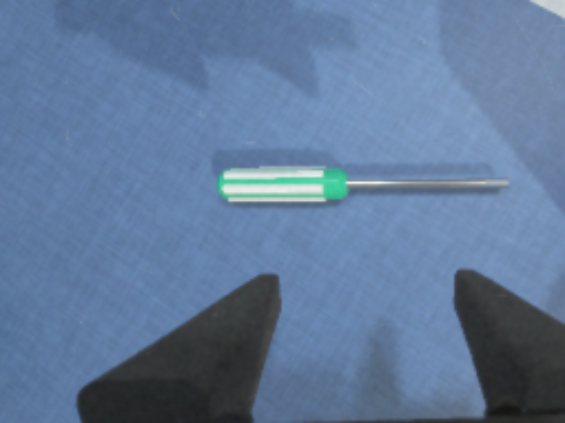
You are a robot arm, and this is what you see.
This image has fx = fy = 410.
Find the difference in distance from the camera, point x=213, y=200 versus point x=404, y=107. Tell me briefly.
Compared with point x=404, y=107, point x=213, y=200 is farther from the lens by 1.3 inches.
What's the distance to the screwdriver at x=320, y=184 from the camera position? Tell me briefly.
The range from the camera to the screwdriver at x=320, y=184 is 7.2 inches.
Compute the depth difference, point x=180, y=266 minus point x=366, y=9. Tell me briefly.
The depth of point x=180, y=266 exceeds that of point x=366, y=9 by 1.3 inches.
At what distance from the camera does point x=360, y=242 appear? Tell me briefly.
In this image, the depth of point x=360, y=242 is roughly 7.6 inches.
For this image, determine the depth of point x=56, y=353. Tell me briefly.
Point x=56, y=353 sits 9.7 inches from the camera.
